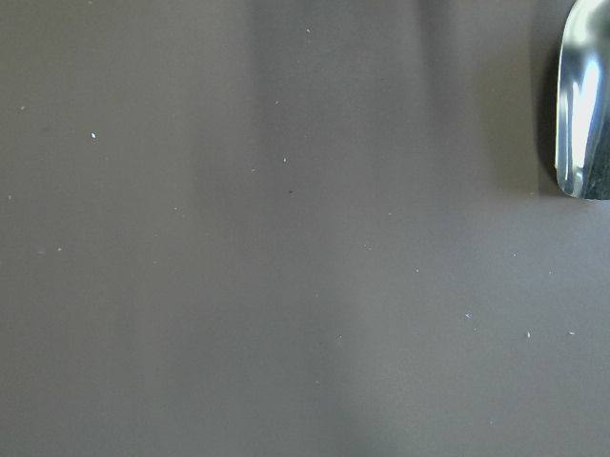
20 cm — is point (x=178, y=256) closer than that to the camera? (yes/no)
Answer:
No.
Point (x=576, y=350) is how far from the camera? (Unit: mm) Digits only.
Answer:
299
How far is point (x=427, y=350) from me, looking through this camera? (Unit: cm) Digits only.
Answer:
31
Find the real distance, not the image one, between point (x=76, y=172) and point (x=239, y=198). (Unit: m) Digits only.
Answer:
0.13
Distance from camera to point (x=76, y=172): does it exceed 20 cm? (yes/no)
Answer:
Yes.
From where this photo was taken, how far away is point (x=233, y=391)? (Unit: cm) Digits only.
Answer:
32
